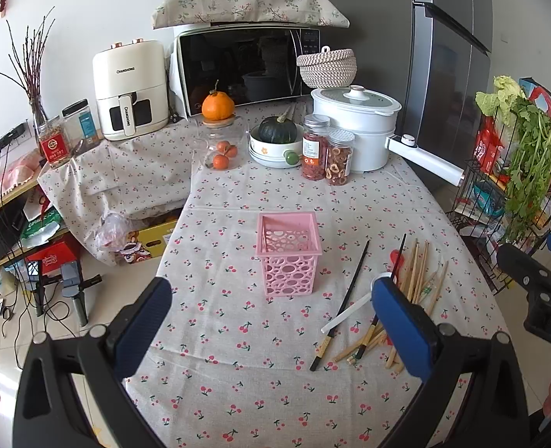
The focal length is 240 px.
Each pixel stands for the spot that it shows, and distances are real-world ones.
direct distance the spot at (241, 71)–the spot at (162, 87): 24.6 cm
spatial distance the spot at (153, 25) to the spot at (142, 384): 67.2 cm
distance camera to the spot at (278, 404): 22.1 cm
